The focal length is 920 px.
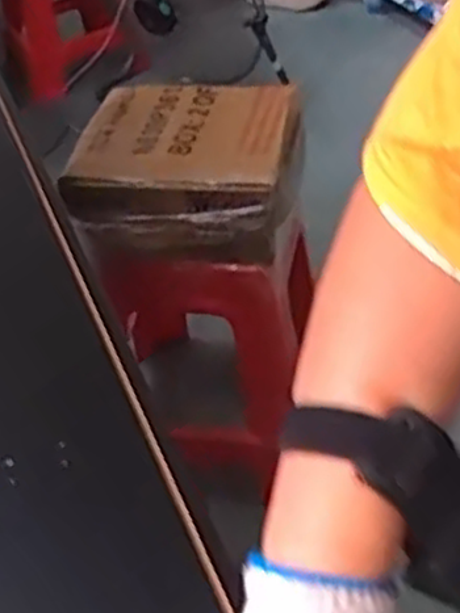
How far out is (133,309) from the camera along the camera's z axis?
144.2 cm

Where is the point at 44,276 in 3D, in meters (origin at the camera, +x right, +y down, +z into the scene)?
(-0.231, -0.038, 1.139)

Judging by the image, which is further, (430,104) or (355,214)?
(355,214)

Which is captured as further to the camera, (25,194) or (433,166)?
(25,194)

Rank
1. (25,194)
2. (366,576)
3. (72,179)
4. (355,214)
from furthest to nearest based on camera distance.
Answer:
(72,179)
(25,194)
(355,214)
(366,576)

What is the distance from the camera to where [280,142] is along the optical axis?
1.254m

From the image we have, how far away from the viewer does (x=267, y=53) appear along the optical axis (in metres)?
2.482

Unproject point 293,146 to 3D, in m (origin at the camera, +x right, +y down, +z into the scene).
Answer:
(0.090, -0.226, 1.289)

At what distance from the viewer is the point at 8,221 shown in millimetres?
1092

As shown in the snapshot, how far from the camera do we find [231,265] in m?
1.292

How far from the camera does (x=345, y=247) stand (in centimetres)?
39.8

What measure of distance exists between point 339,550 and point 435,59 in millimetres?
189

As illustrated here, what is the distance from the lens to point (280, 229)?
128.5 centimetres

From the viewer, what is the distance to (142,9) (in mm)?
2631

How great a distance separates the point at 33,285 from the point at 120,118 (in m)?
0.373

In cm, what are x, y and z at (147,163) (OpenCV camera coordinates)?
(-11.4, -20.0, 127.1)

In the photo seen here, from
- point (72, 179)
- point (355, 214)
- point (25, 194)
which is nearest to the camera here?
point (355, 214)

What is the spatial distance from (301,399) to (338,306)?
0.139 ft

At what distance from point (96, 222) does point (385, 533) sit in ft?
3.288

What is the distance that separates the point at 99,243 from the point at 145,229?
0.329ft

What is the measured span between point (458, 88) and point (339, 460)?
0.483 feet

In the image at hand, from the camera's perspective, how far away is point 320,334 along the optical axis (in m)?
0.389

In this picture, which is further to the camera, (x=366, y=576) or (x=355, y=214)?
(x=355, y=214)
